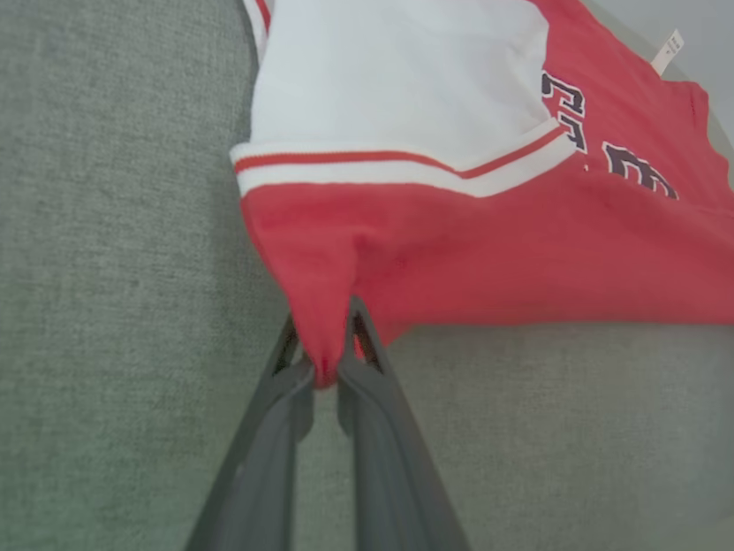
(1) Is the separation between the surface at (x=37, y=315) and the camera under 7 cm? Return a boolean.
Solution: false
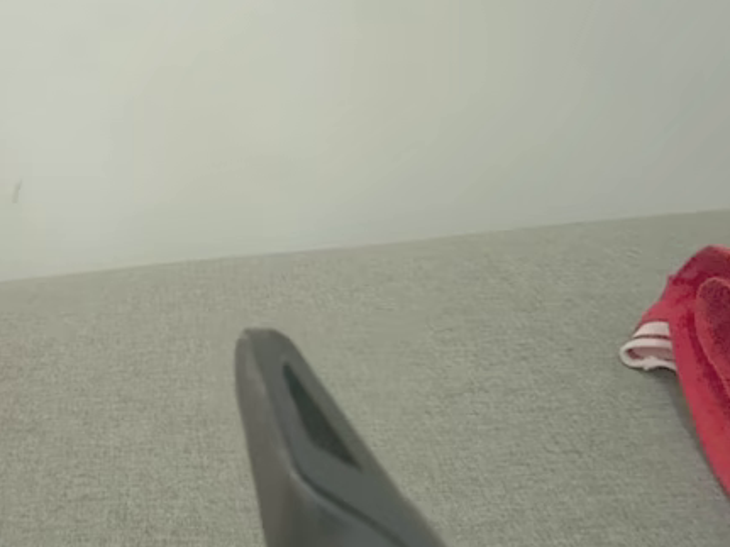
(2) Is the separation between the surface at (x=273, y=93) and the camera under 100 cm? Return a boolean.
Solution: true
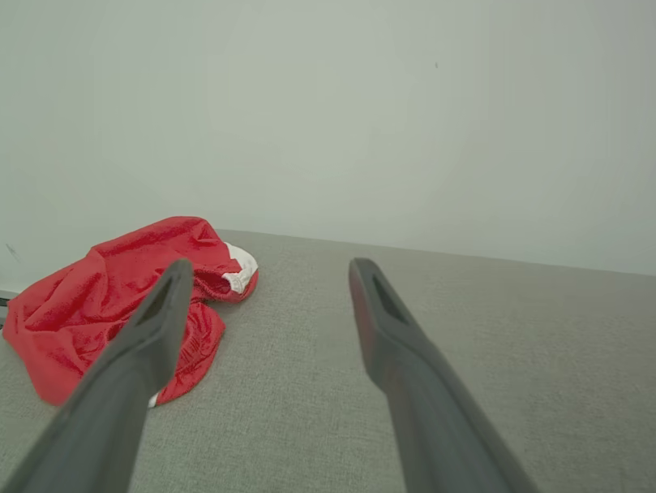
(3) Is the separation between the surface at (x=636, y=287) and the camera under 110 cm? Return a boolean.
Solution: true
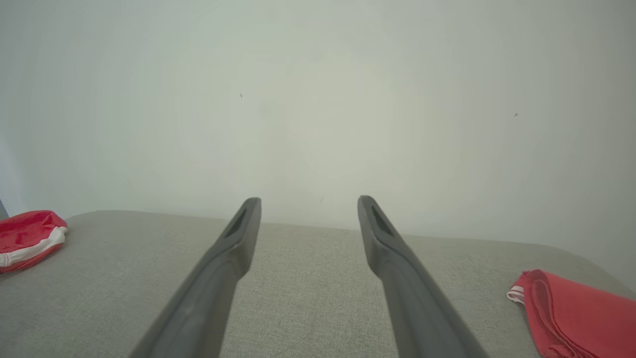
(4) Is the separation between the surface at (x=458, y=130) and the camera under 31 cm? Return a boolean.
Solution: false
